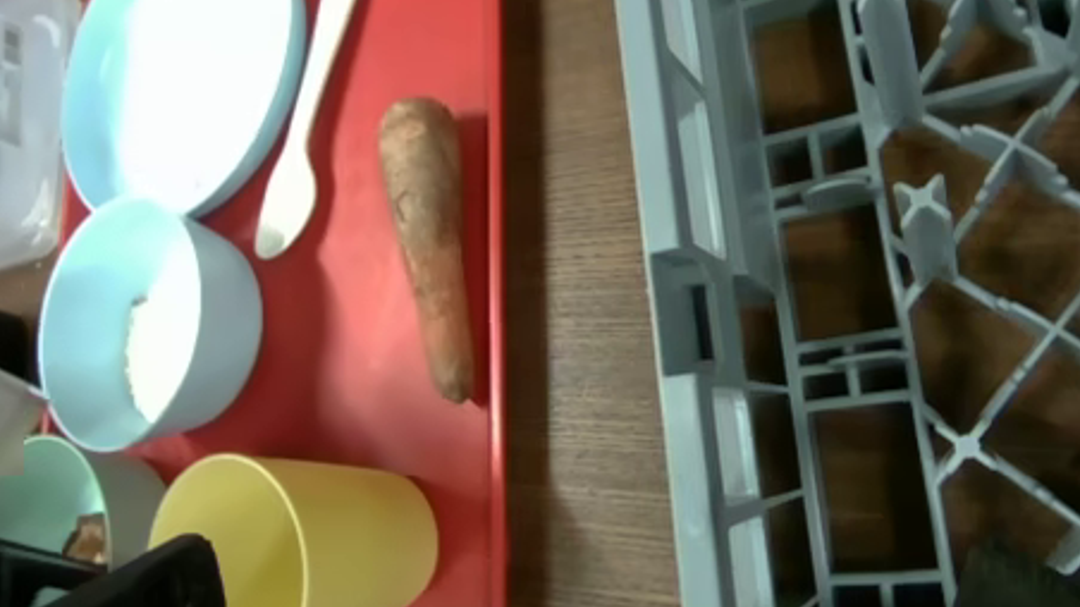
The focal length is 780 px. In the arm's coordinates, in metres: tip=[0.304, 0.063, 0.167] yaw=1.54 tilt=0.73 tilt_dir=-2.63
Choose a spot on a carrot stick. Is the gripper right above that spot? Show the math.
Carrot stick: at (426, 235)
Going straight down, the gripper lands at: (804, 492)
Offset right in the image ≈ -0.144 m
Offset up in the image ≈ 0.094 m
Image right, in the arm's axes = (cos(yaw), sin(yaw)) = (cos(1.54), sin(1.54)) = (0.031, 1.000)
Image up, in the arm's axes = (-sin(yaw), cos(yaw)) = (-1.000, 0.031)
Move = offset right * image right + offset up * image up = -0.144 * (0.031, 1.000) + 0.094 * (-1.000, 0.031) = (-0.098, -0.141) m
Goal = tip + move = (0.304, 0.063) + (-0.098, -0.141) = (0.206, -0.078) m
Distance to move = sqrt((-0.098)^2 + (-0.141)^2) = 0.172 m
Lined up (within 0.02 m)? 0.172 >= 0.02, so no
